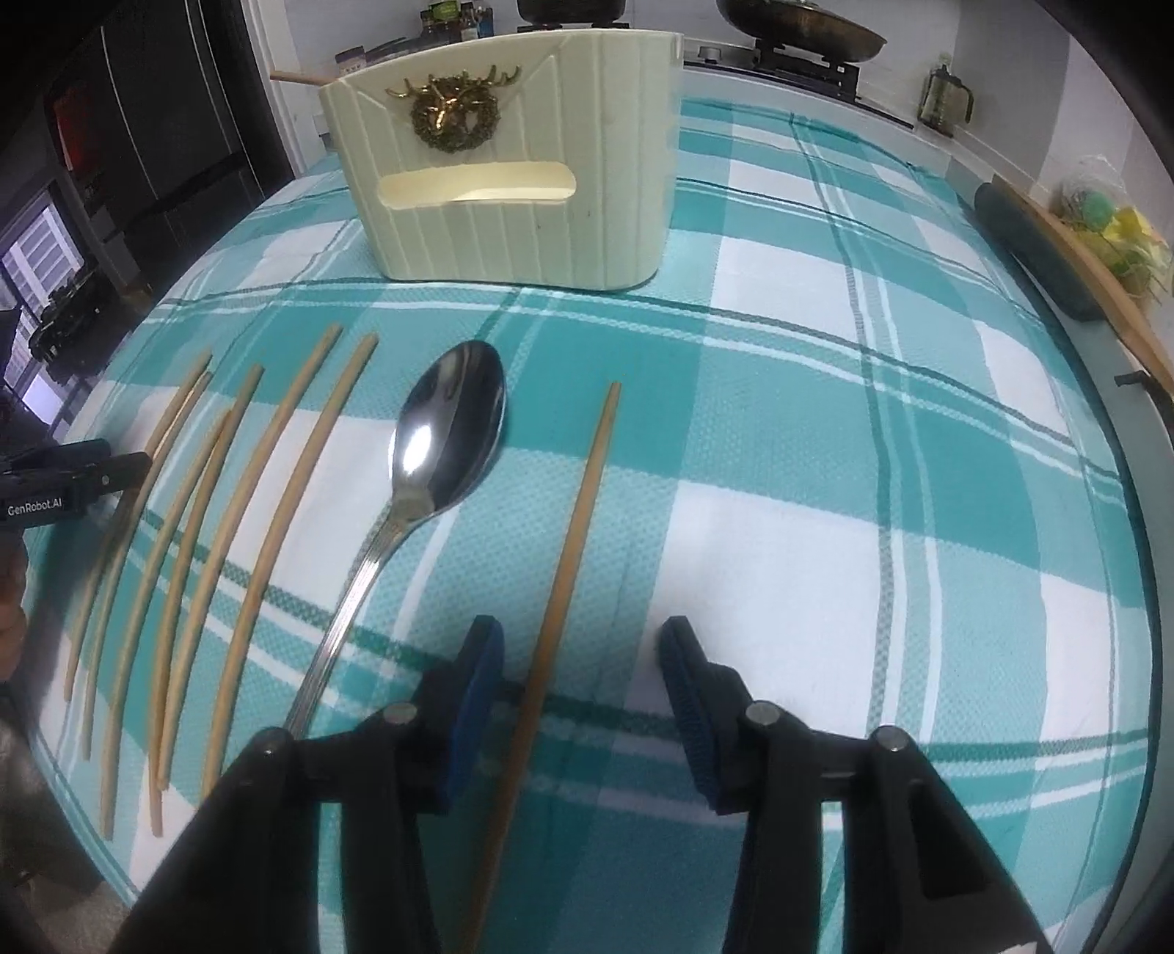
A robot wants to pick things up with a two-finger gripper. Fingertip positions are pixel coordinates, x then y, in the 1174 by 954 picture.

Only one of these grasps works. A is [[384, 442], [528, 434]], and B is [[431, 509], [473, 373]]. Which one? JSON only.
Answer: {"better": "A", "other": "slips"}

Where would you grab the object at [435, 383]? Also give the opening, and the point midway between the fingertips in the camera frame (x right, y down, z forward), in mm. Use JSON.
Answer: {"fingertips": [[381, 434], [534, 435]], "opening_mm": 58, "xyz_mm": [-44, -26, 152]}

